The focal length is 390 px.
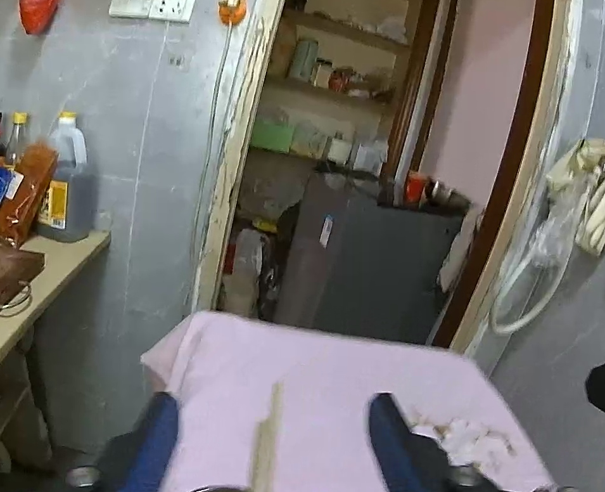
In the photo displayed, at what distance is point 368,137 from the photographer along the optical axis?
2093mm

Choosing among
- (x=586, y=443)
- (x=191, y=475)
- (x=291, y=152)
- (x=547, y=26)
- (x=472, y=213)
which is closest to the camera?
(x=191, y=475)

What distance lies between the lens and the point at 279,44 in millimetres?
1839

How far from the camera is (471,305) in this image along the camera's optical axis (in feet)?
3.29

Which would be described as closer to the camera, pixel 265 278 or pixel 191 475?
pixel 191 475

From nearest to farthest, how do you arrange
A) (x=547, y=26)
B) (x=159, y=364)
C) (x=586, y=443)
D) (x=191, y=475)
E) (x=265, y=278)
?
(x=191, y=475) → (x=159, y=364) → (x=586, y=443) → (x=547, y=26) → (x=265, y=278)

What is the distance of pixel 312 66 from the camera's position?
1910 mm

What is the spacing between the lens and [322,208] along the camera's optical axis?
1419 mm

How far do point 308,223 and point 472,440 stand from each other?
1.16 meters

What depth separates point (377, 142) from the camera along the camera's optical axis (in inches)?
79.45

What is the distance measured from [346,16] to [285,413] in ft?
6.84

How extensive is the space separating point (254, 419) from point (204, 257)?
0.49m

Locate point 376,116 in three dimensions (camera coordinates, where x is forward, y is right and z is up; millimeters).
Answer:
(2099, 421, 734)

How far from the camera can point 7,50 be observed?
595mm

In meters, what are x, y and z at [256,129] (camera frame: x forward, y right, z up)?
(1.851, -0.218, 0.574)

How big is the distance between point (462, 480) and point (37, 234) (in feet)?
2.70

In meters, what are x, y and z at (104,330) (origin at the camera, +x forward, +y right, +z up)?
(0.838, -0.477, -0.192)

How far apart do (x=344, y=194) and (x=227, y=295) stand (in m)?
0.82

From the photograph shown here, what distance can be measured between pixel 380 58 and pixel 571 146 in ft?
4.70

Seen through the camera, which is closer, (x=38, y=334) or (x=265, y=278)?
(x=38, y=334)

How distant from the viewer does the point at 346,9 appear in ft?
6.12

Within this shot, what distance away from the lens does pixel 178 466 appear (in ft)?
1.00
